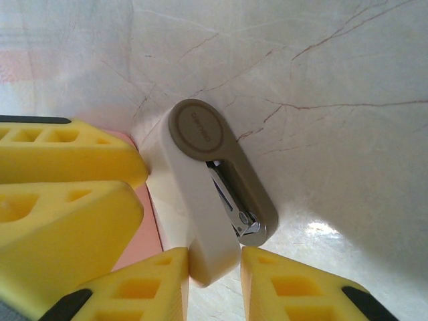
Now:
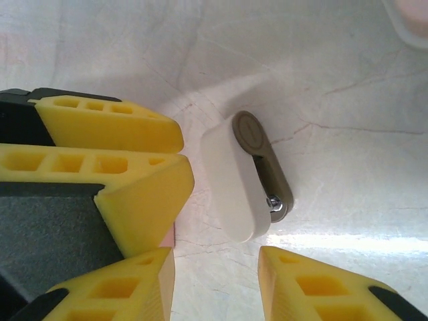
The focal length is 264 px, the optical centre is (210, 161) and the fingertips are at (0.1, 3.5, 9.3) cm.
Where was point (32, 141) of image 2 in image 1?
out of view
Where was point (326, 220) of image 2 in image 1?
[325, 243]
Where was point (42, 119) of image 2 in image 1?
out of view
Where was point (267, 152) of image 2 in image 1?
[231, 154]
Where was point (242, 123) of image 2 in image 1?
[183, 118]
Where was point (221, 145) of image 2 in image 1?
[156, 153]
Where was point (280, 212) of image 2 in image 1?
[260, 234]
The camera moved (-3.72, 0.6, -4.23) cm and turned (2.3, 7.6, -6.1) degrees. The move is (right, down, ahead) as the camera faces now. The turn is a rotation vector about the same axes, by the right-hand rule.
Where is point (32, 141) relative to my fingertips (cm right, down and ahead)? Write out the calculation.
In image 1: out of view, so can't triangulate
Estimated depth ~ 11.2 cm
Right of the camera ~ -7.7 cm
Down from the camera ~ -0.9 cm
From the fingertips = (right, down, depth) - fingertips = (-7.7, -0.9, 11.2) - (0.1, 3.5, 9.3) = (-7.8, -4.4, 1.9) cm
Between the fingers? no
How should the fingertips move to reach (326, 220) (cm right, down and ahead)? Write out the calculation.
In image 1: (325, 243)
Lens distortion: small
Corrected for the turn = (325, 243) rotated by (-2.3, -7.6, 6.1) degrees = (277, 260)
Disparity in x = 277 - 326 = -49 px
Pixels from centre = 277 - 210 = 67 px
Depth = (focal length * move right - pixels from centre * move ahead) / disparity = (264 * (-3.72) - 67 * (-4.23)) / (-49) = (-982.08 - (-283.41)) / (-49) = -698.67 / (-49) = 14.3 cm
Right of the camera = (x - centre x) * depth / focal length = (326 - 210) * 14.3 / 264 = 6.3 cm
Down from the camera = (y - centre y) * depth / focal length = (220 - 161) * 14.3 / 264 = 3.2 cm
From the fingertips = (right, down, depth) - fingertips = (6.3, 3.2, 14.3) - (0.1, 3.5, 9.3) = (6.2, -0.3, 5.0) cm
Between the fingers? no
